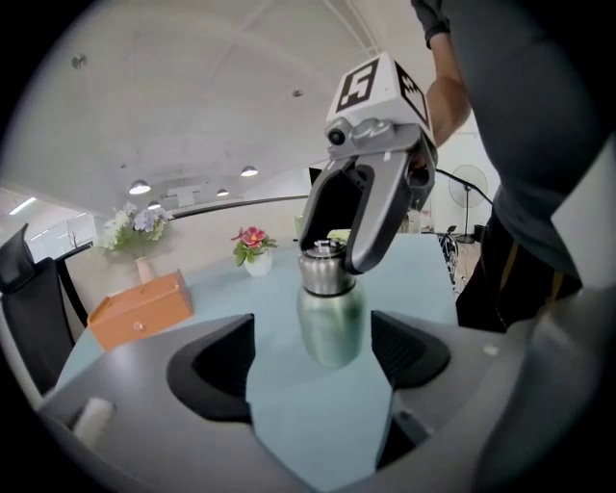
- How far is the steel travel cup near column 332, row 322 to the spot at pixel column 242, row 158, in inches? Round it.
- 207 in
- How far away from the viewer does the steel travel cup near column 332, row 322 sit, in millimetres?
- 117 mm
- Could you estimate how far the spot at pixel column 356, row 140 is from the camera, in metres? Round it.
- 0.12 m
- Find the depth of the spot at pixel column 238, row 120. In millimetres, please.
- 2444 mm
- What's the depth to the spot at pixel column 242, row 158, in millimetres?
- 3964 mm
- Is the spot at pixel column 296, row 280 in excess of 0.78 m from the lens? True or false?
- False
